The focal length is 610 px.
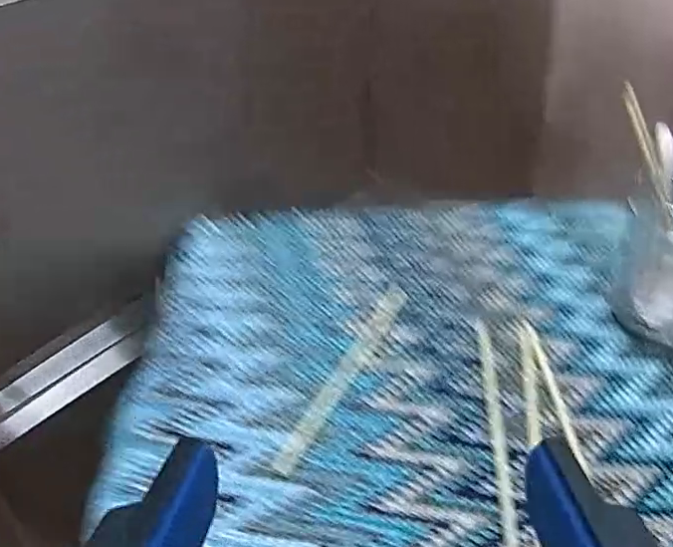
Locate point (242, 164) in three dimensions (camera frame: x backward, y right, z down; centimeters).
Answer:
(-59.3, -9.3, -10.7)

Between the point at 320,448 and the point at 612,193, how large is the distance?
1037 millimetres

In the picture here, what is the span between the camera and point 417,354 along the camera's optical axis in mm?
426

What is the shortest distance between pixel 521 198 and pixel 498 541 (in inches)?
42.15

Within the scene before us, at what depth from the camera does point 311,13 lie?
587 millimetres

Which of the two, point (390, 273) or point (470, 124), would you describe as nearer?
point (390, 273)

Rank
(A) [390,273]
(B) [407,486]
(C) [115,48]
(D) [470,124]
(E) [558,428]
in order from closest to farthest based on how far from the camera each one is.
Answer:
(B) [407,486] → (E) [558,428] → (C) [115,48] → (A) [390,273] → (D) [470,124]

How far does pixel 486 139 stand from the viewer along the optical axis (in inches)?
40.33

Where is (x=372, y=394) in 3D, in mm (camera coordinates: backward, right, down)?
(-395, 23, 79)

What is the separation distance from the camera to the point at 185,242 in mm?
556

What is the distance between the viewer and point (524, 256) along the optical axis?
52.2 centimetres

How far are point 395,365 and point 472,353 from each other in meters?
0.06

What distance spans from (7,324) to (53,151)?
0.14m

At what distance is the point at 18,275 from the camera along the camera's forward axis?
43.1cm

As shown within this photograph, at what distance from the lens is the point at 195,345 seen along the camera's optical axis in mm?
441

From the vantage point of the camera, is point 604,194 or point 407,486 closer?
point 407,486

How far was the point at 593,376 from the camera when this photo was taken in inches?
15.71

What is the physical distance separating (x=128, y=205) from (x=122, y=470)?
0.787 feet

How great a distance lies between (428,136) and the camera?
0.86 metres

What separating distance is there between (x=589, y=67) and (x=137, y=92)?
93.4cm

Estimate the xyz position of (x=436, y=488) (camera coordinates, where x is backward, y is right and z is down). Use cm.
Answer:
(-33.0, 5.6, 12.2)

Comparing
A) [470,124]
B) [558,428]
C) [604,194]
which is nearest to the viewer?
[558,428]

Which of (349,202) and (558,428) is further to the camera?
(349,202)
